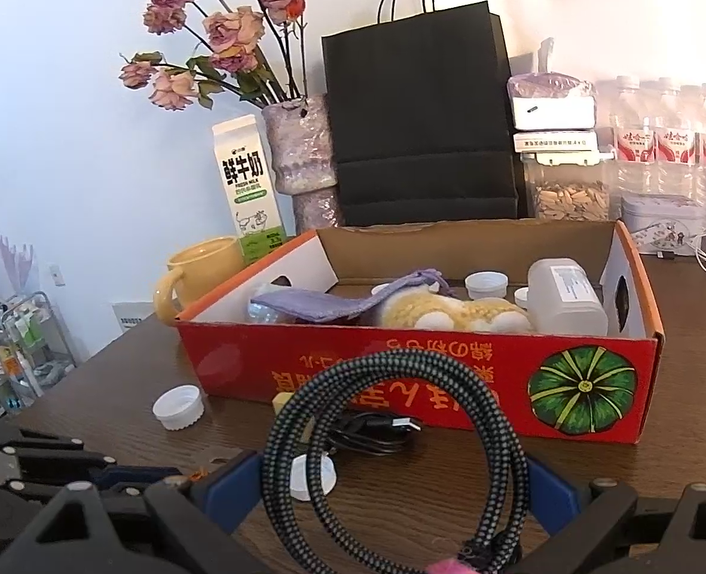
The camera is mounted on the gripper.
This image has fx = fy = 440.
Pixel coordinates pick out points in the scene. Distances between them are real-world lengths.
Distance of the spot at pixel column 647, row 299 relative to the spot at pixel column 435, row 524? As the crow flies, the spot at pixel column 435, row 524 to the spot at pixel column 647, row 299 is 17.1 cm.
Please tell me the depth of the spot at pixel column 435, row 524 as seen from the camera. From the lens, the spot at pixel column 435, row 524 is about 19.2 cm away.
Would you say the spot at pixel column 388, row 467 or the spot at pixel column 396, row 65 is farther from the camera? Between the spot at pixel column 388, row 467 and the spot at pixel column 396, row 65, the greater distance from the camera belongs to the spot at pixel column 396, row 65.
which is nearer, the spot at pixel column 622, row 491 or the spot at pixel column 427, row 492 In the comparison between the spot at pixel column 622, row 491 and the spot at pixel column 427, row 492, the closer to the camera is the spot at pixel column 622, row 491.
Depth reading at the spot at pixel column 46, row 357? The distance from the camera to the spot at pixel column 46, row 357 comes out to 158.4 cm.
